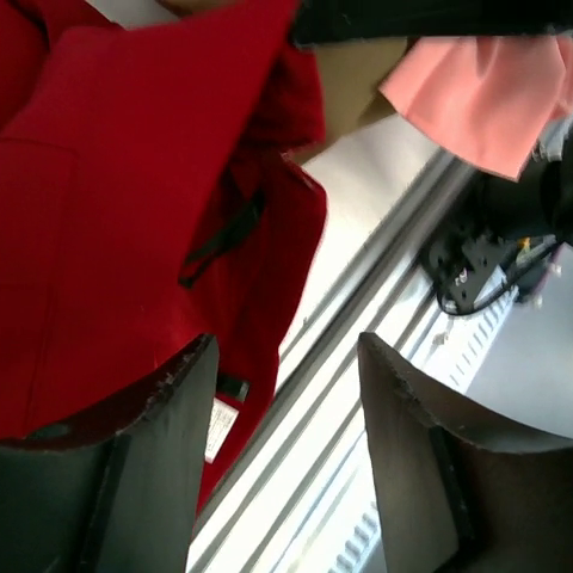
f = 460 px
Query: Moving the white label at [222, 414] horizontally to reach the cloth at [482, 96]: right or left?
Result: right
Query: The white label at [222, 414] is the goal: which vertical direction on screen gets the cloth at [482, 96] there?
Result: down
